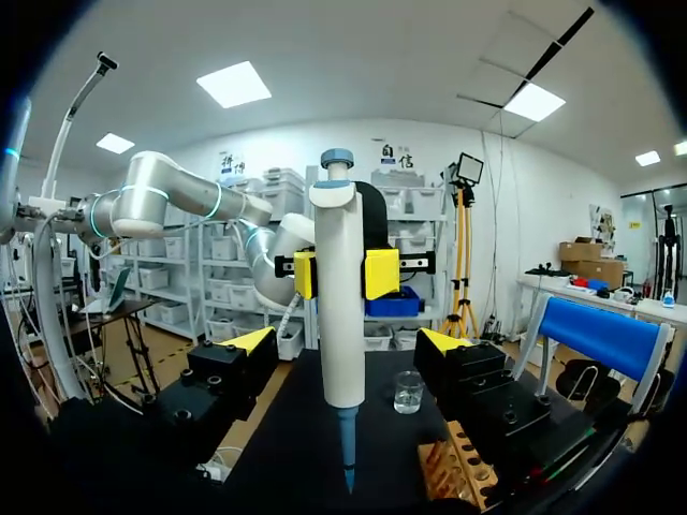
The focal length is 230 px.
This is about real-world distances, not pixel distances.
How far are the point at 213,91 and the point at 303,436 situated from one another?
2549 millimetres

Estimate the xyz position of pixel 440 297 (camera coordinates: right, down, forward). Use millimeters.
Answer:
(946, 478, 2152)

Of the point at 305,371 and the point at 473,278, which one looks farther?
the point at 473,278

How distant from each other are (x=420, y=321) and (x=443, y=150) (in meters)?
1.948

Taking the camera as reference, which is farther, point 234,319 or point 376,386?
point 234,319

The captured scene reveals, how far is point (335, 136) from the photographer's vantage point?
2367 millimetres

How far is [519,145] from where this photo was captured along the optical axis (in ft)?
7.283

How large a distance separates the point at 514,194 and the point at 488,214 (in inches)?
21.30

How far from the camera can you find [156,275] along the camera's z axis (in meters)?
2.111

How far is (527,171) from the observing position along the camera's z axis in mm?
2218

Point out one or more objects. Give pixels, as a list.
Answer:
- pipette (341,323)

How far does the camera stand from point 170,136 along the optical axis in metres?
2.130

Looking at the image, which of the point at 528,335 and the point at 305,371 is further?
the point at 305,371

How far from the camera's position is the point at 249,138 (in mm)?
2436

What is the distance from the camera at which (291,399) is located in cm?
43.2

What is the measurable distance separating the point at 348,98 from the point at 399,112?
2.024 ft

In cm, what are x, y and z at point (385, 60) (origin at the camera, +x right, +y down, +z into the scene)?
(31.1, -157.0, 135.6)

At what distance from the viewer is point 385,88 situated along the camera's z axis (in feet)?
5.788
